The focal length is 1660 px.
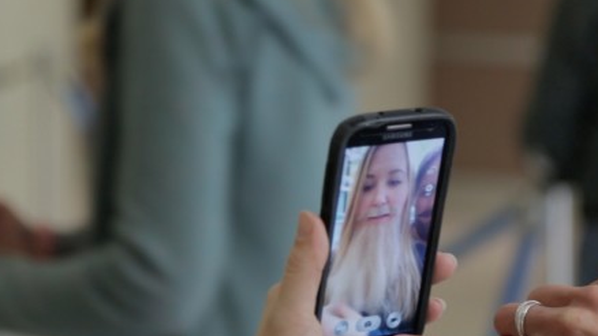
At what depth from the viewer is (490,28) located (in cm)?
902

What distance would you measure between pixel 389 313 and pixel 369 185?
0.31 ft

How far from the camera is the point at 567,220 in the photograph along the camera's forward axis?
3.99m

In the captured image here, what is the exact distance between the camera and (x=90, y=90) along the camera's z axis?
81.7 inches

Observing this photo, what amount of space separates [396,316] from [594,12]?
85.2 inches

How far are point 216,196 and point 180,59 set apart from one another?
0.49ft

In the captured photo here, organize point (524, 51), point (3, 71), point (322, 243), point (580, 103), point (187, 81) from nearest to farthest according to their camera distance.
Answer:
point (322, 243) → point (187, 81) → point (580, 103) → point (3, 71) → point (524, 51)

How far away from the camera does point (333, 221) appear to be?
1.07m

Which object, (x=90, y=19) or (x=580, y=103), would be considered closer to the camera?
(x=90, y=19)

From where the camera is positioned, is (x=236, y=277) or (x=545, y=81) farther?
(x=545, y=81)

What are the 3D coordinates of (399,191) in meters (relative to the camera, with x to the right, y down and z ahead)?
(0.07, 0.02, 1.10)

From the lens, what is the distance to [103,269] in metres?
1.75

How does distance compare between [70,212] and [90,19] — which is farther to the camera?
[70,212]

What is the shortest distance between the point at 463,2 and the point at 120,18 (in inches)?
292

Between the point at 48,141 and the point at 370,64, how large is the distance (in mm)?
3717

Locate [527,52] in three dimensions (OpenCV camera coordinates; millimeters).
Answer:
(1242, -626, 8996)

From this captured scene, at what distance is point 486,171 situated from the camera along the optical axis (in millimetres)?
8982

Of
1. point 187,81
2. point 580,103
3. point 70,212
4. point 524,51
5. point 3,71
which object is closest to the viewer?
point 187,81

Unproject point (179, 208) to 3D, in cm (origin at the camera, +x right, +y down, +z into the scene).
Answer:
(-12, 4, 172)

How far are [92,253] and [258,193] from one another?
0.19 meters

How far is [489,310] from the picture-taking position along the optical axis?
412cm

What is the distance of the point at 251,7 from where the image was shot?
179 cm

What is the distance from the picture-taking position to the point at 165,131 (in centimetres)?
170
